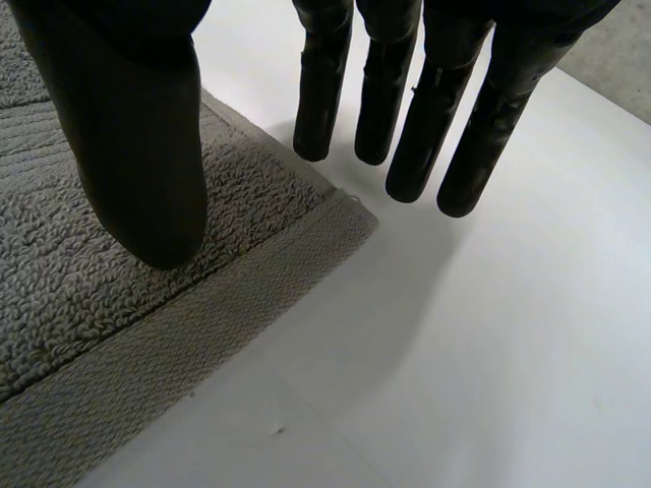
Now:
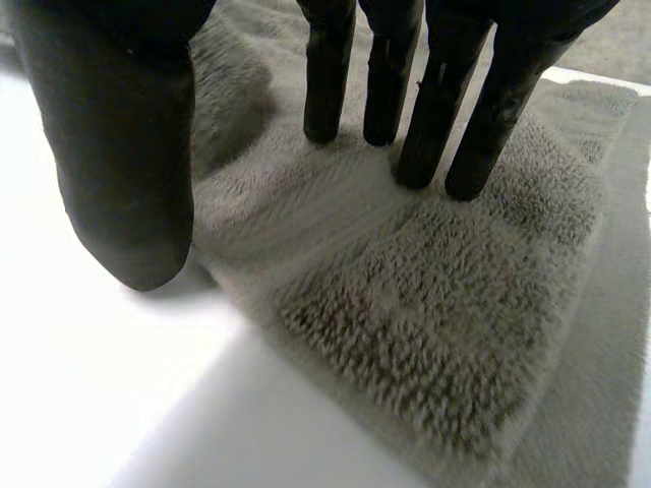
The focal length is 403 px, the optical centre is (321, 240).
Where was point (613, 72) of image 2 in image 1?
[573, 70]
